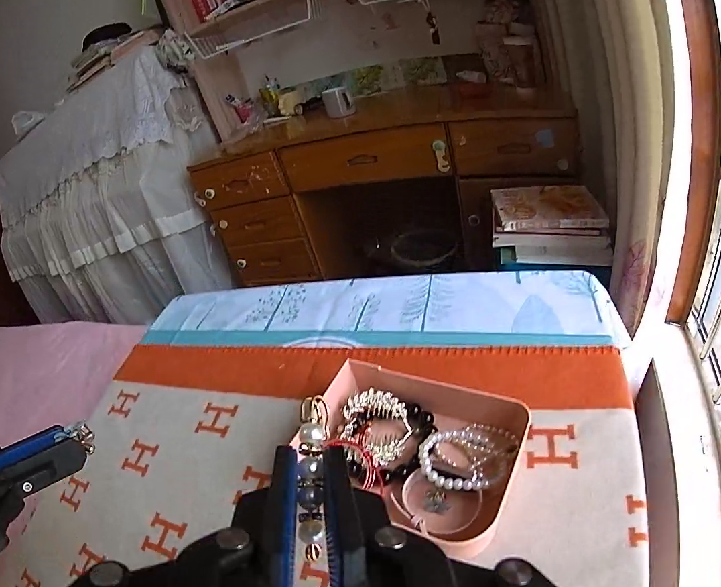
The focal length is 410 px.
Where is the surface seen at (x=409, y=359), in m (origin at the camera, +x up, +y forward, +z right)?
(-0.069, 0.427, 0.052)

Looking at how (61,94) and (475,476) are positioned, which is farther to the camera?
(61,94)

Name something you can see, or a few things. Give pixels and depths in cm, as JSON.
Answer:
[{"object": "pearl safety-pin brooch", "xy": [310, 496], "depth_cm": 10.2}]

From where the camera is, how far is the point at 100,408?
1.593 feet

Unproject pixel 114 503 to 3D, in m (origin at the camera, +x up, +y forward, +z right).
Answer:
(-0.227, 0.348, -0.268)

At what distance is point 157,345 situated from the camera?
566 millimetres

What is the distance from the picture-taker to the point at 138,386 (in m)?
0.504

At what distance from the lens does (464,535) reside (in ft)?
0.846

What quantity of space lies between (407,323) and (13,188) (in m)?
2.313

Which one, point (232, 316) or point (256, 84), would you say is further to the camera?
point (256, 84)

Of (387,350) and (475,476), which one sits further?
(387,350)

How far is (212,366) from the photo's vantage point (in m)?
0.497

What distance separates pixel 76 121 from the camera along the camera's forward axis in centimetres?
132.7

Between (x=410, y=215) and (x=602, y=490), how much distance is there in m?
1.344

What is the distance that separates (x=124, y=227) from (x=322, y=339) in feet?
4.037

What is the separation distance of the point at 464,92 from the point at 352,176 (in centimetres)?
43.4

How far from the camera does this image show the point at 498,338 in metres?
0.425

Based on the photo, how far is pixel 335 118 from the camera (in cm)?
119.3
